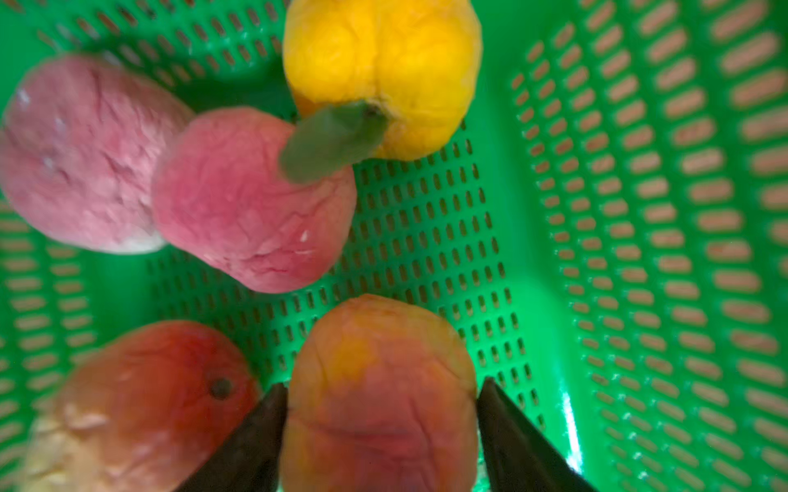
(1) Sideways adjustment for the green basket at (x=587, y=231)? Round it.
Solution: 8 cm to the right
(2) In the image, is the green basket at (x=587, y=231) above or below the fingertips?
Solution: Above
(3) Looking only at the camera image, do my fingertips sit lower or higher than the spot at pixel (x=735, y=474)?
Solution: Higher
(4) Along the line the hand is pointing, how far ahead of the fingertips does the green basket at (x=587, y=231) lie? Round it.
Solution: Roughly 4 cm
